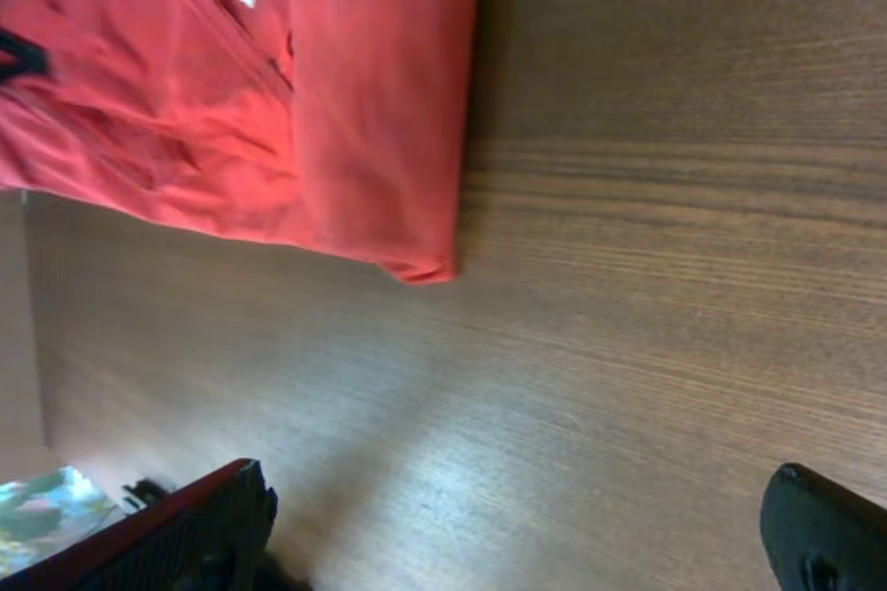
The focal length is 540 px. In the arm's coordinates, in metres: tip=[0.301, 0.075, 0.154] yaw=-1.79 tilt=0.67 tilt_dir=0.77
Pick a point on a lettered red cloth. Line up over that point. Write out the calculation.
Lettered red cloth: at (248, 120)
Where the gripper would land: (725, 350)
Gap right in the picture ≈ -0.307 m
Gap up in the picture ≈ 0.130 m
Picture right, in the arm's axes = (cos(yaw), sin(yaw)) = (cos(-1.79), sin(-1.79)) = (-0.217, -0.976)
Picture up, in the arm's axes = (-sin(yaw), cos(yaw)) = (0.976, -0.217)
Move = gap right × picture right + gap up × picture up = -0.307 × (-0.217, -0.976) + 0.130 × (0.976, -0.217) = (0.193, 0.271) m
Target = tip + move = (0.301, 0.075) + (0.193, 0.271) = (0.494, 0.346) m
Distance to move = √(0.193² + 0.271²) = 0.333 m
Lined up before the move (within 0.02 m)? 0.333 ≥ 0.02, so no
